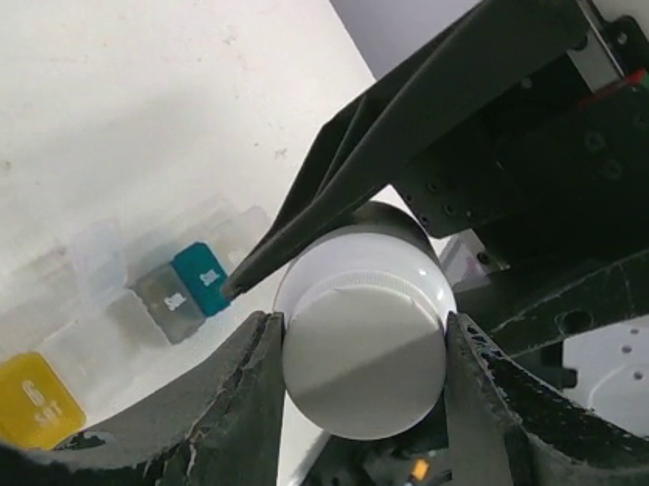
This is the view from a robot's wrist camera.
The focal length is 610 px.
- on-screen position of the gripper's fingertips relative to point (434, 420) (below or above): Above.
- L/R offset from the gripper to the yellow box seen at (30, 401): Left: 140 millimeters.
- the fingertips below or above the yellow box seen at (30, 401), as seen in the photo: Above.
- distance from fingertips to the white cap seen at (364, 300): 15 millimeters.
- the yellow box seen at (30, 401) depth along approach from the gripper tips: 28 millimeters.
